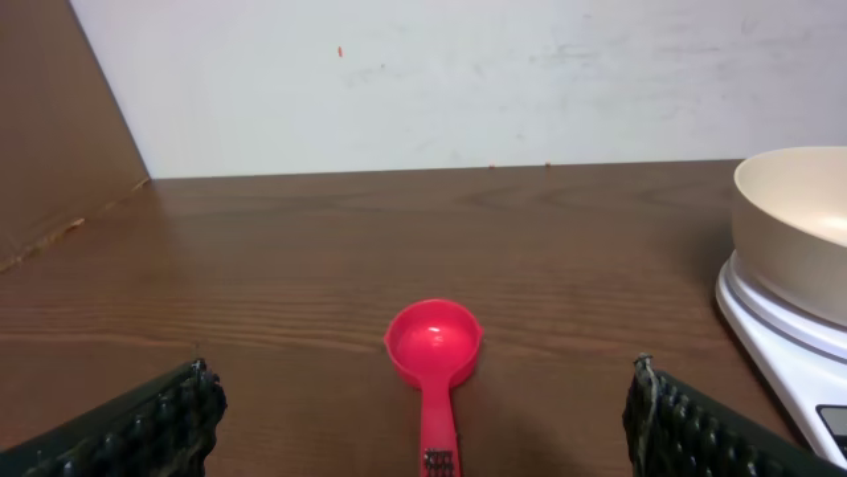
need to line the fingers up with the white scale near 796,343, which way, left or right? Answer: right
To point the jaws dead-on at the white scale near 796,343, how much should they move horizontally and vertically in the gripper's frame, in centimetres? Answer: 23.2 to the right / 10.5 down
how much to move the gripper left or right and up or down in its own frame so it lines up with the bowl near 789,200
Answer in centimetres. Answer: 28.4 to the right / 4.8 down
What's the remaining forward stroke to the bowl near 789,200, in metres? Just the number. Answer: 0.242
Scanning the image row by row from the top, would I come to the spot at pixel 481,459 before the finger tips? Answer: no
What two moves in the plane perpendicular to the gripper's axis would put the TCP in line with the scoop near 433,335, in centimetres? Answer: 0.5 to the right / 12.9 down
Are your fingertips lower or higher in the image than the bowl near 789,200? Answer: lower
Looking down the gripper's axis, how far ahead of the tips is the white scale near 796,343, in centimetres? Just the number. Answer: 14.1
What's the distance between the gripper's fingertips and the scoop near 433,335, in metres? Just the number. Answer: 0.221
